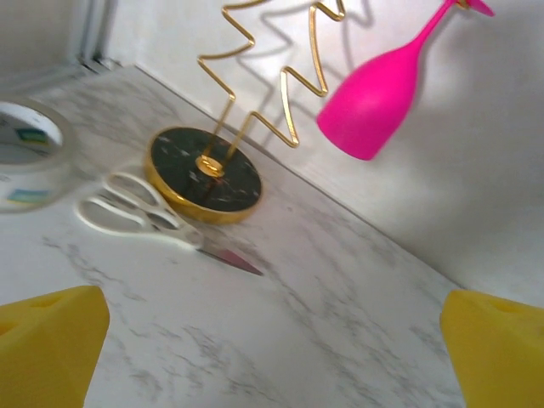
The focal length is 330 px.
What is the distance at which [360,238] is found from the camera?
0.530m

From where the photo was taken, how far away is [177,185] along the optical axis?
0.368 m

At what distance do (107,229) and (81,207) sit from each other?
0.033m

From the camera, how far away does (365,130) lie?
1.101 feet

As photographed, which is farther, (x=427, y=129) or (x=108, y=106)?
(x=427, y=129)

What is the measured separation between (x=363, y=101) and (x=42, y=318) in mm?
316

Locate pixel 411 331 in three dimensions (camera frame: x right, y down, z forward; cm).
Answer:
(18.7, 17.2, 43.9)

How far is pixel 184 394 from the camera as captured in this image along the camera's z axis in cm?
25.1

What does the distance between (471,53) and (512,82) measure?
0.066m

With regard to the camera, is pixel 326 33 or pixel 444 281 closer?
pixel 326 33

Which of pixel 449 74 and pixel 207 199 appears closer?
pixel 207 199

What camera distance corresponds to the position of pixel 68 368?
0.080 meters

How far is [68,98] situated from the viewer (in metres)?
0.402

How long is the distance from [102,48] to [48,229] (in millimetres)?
373

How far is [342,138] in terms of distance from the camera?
13.65 inches

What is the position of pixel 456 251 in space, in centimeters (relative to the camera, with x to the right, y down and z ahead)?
(32.0, 8.4, 56.8)

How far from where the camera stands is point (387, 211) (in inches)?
22.04
